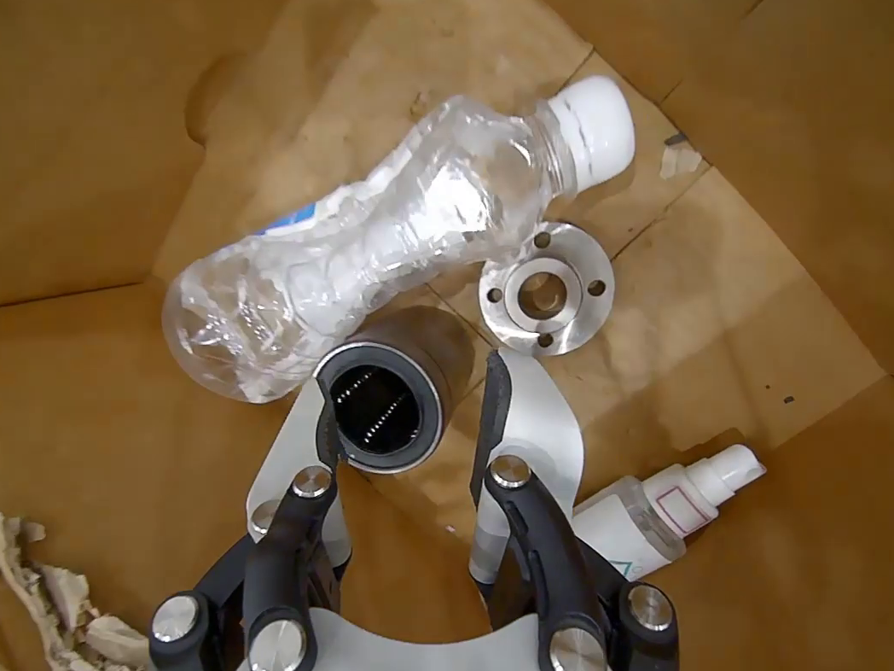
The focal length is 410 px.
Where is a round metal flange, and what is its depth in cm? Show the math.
Pixel: (543, 302)
Opposite edges: (493, 333), (605, 253)
Size in the image = sqrt((605 - 493)**2 + (333 - 253)**2) = 138 px
Physical size ~ 6.1 cm
Depth = focal length * physical size / size in the image = 410 * 6.1 / 138 = 18.1 cm
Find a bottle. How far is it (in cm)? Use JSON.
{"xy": [638, 525], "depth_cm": 17.8}
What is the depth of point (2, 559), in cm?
11.5
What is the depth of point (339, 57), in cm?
17.3
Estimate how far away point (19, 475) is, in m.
0.136
